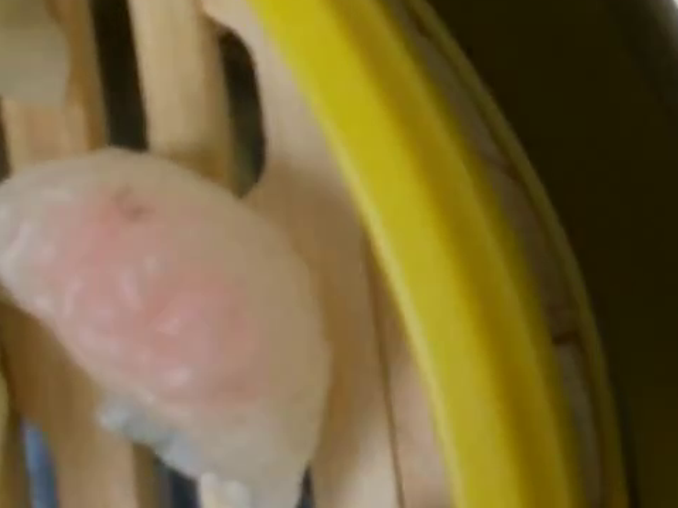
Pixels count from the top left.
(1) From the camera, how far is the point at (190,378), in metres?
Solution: ~0.122 metres.
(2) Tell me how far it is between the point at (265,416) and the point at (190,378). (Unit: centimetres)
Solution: ~0.8 centimetres.
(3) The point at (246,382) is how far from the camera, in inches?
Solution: ~4.8 inches.
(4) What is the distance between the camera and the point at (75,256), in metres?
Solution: ~0.124 metres.
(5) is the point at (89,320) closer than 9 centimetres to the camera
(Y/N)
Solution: N.
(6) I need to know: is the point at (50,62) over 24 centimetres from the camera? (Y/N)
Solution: N.
